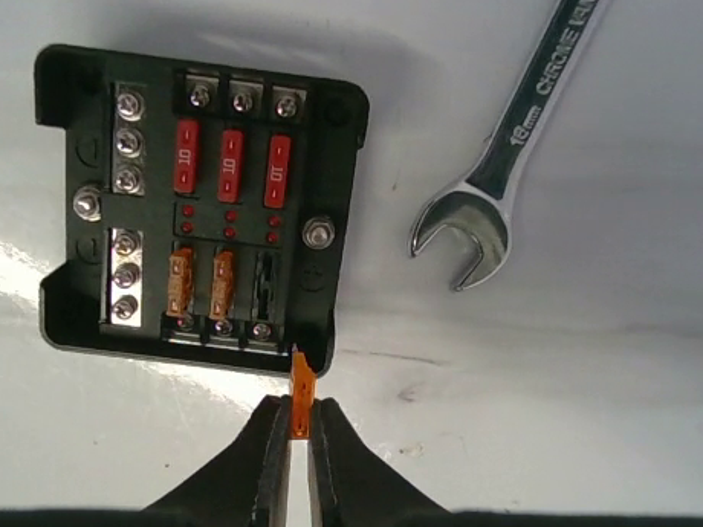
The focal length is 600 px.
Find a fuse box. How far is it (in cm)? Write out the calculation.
Position in the image: (208, 173)
Endpoints: (168, 359), (205, 64)
Size in the image = sqrt((205 - 168)**2 + (359 - 64)**2) = 297 px
True size ~ 8.4 cm
Depth = focal length * true size / size in the image = 600 * 8.4 / 297 = 17.0 cm
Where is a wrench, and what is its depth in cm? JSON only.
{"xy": [474, 206], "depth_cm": 19.1}
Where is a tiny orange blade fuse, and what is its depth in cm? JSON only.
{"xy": [303, 379], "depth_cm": 14.7}
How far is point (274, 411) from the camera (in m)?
0.13
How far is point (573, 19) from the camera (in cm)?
17.6
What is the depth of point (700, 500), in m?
0.23
